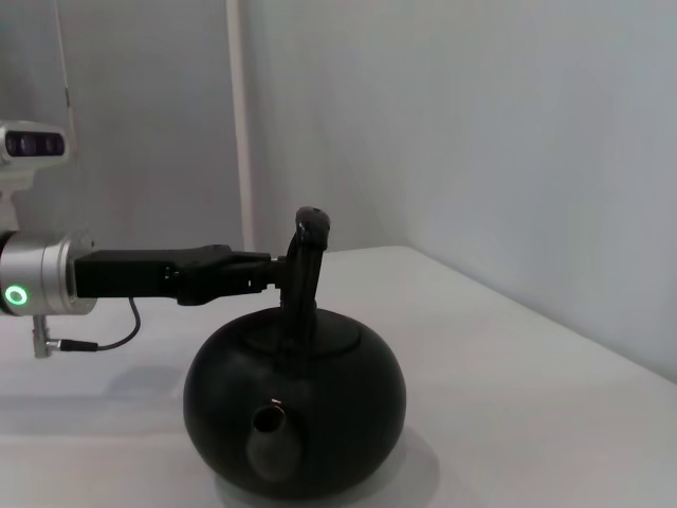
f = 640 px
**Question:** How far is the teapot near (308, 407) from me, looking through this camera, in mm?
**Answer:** About 326 millimetres from the camera.

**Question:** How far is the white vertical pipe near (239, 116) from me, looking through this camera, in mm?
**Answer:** About 1403 millimetres from the camera.

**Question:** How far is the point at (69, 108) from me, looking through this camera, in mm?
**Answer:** About 1348 millimetres from the camera.

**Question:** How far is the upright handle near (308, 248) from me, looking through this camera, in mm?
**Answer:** About 369 millimetres from the camera.

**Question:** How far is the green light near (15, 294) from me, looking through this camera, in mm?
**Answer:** About 400 millimetres from the camera.

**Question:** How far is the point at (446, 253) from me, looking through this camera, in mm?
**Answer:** About 779 millimetres from the camera.

